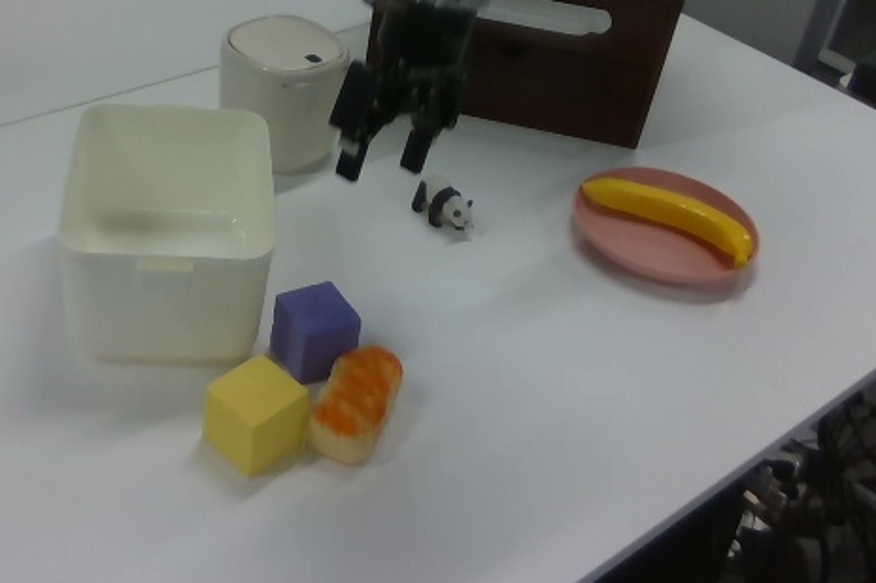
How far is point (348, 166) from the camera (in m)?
0.967
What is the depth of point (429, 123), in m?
1.020
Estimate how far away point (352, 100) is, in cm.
93.9
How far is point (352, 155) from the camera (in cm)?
96.4
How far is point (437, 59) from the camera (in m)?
0.943
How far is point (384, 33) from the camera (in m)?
0.960
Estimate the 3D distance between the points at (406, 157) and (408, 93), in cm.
10.3
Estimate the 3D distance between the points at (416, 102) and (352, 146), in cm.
7.3
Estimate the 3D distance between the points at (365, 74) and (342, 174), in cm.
9.7
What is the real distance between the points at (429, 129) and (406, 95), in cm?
7.9
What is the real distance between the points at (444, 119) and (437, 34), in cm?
12.5
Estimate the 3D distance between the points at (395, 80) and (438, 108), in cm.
7.1
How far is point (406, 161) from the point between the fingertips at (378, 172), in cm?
4.4
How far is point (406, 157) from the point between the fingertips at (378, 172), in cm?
4.5
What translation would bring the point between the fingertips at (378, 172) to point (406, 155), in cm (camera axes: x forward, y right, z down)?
3.2, 2.8, -1.5
